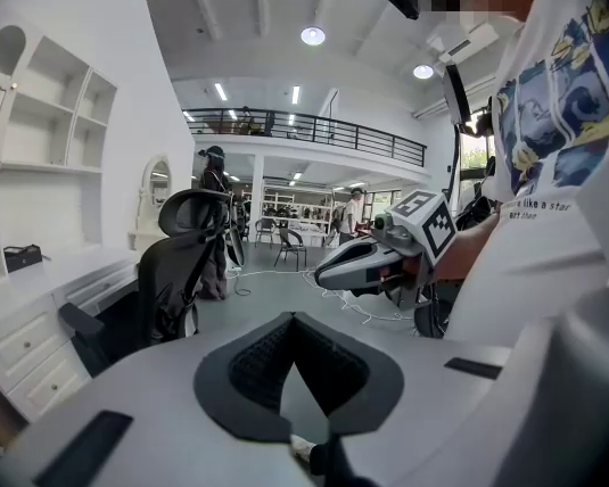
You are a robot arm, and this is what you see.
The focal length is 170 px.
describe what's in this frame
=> A wide-angle gripper view of a bright, high-ceilinged room with an office chair, white furniture, a few people, a second hand-held device with a black-and-white marker on it, and an upper level behind a railing.
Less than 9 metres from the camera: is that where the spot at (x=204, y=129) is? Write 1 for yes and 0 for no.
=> 1
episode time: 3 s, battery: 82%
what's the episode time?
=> The episode time is 3 s.
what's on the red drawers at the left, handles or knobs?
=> The drawers at the left are white, not red, and they have knobs.
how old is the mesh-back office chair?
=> Can't tell from a photo.
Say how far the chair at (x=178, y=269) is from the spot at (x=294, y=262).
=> That's roughly 2.87 metres.
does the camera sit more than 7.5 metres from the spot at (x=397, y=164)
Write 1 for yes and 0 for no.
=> 0
